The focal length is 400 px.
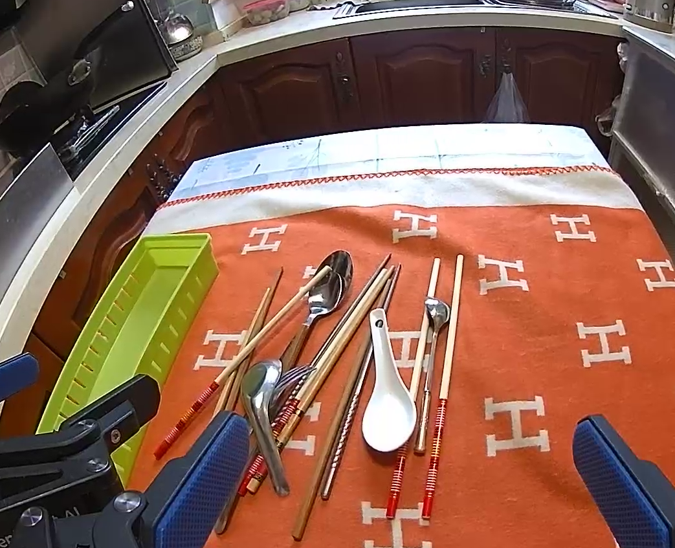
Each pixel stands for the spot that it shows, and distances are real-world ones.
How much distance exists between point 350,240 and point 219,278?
149 millimetres

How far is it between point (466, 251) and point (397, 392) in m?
0.161

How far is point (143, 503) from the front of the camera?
0.231ft

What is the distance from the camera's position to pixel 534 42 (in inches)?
31.36

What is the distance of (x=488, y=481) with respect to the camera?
0.226 metres

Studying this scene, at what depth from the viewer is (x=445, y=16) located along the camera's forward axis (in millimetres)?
798

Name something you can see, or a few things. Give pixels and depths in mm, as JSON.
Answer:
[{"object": "orange cloth", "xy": [549, 479], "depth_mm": 213}]

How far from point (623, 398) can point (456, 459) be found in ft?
0.459

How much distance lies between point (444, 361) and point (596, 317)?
0.463 ft

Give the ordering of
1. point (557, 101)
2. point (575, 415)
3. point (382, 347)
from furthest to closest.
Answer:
point (557, 101), point (382, 347), point (575, 415)

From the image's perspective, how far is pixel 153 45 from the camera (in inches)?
31.77

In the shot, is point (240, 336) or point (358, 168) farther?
point (358, 168)

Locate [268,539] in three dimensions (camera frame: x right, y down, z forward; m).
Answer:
(-0.056, 0.181, 0.232)

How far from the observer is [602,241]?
34.2 cm

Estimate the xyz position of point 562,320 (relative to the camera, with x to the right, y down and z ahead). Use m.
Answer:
(0.187, 0.037, 0.294)

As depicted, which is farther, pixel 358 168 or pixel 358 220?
pixel 358 168

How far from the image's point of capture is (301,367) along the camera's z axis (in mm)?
315

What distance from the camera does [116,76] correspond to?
84.3cm
